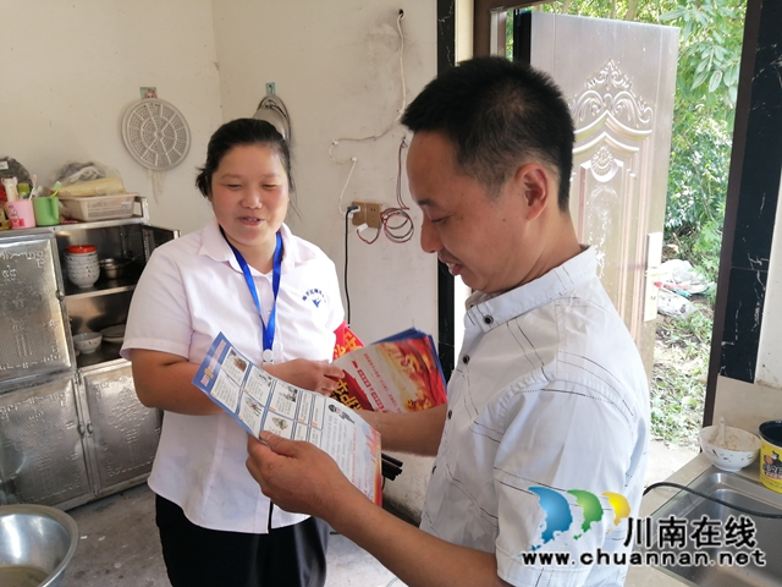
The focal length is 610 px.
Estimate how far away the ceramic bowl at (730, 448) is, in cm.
135.7
